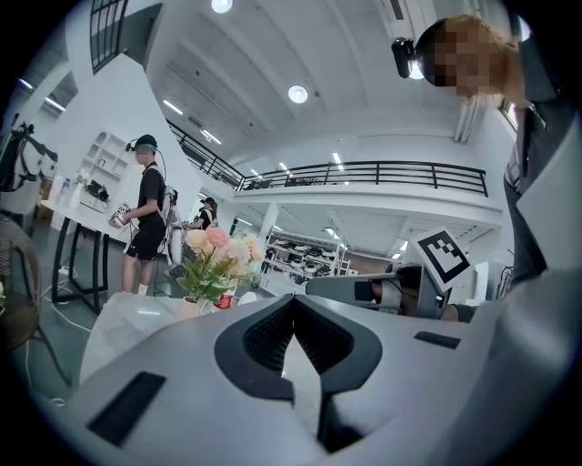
Report the depth value at point [389, 173].
1: 388 cm 2: 274 cm
2
At what distance from the camera does the flowers @ [215, 258] appear?
1: 37 cm 2: 9 cm 3: 23 cm 4: 14 cm
3
What's the camera's distance to point [253, 121]?
1: 529 cm 2: 941 cm 3: 298 cm
1
Is point [261, 289] nearer the camera than point [176, 160] is?
1: Yes 2: No
2
At what distance from the camera does point [224, 248] appear?
1: 61 cm 2: 38 cm 3: 15 cm 4: 23 cm
4
Compute the depth of point [230, 185] in camera coordinates.
1: 583 cm 2: 1141 cm
1
